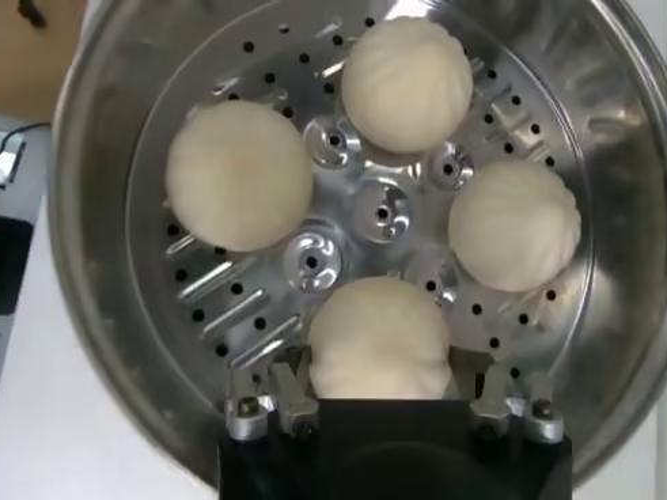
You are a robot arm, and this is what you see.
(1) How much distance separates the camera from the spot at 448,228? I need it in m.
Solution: 0.258 metres
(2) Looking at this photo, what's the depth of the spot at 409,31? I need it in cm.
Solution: 23.3 centimetres
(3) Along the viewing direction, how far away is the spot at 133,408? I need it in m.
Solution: 0.167 metres
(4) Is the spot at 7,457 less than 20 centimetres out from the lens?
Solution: no
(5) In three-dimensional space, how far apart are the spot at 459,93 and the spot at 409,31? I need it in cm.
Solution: 4.2 centimetres
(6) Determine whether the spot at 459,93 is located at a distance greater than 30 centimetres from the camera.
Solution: no
